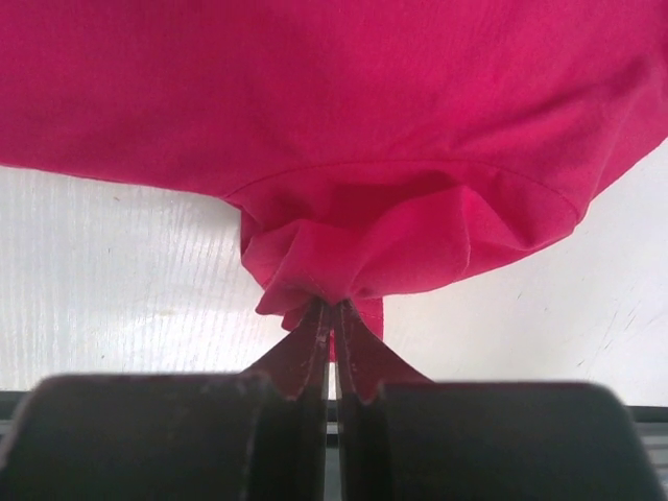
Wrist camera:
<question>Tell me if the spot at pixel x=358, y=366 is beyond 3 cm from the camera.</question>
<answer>yes</answer>
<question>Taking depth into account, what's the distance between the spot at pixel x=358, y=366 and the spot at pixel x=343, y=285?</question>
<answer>roughly 6.1 cm</answer>
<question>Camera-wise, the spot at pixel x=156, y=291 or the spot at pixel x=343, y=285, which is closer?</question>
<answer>the spot at pixel x=343, y=285</answer>
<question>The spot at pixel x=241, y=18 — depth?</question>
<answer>roughly 14.4 cm</answer>
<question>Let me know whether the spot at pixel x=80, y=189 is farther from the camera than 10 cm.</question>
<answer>yes</answer>
